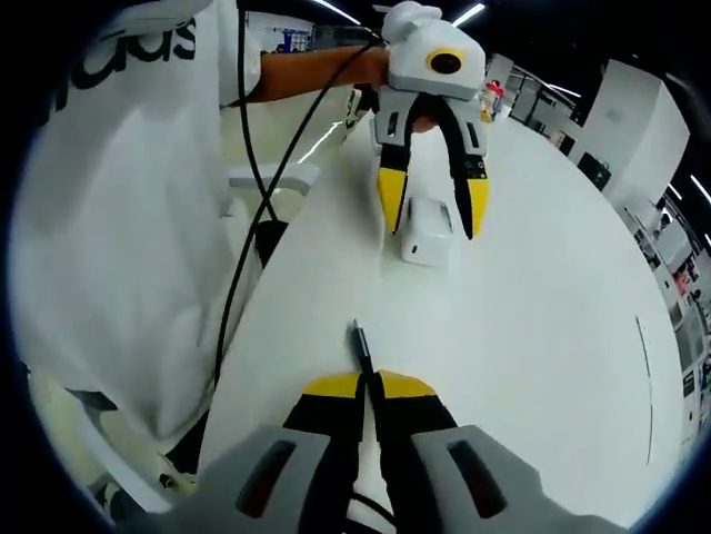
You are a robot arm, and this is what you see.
- pixel (442, 377) distance to camera: 13.6 cm
- pixel (514, 378) distance to camera: 13.9 cm
- pixel (392, 97) distance to camera: 15.9 cm
- pixel (542, 122) distance to camera: 461.7 cm
- pixel (287, 298) distance to camera: 15.5 cm
- pixel (538, 409) distance to camera: 12.3 cm
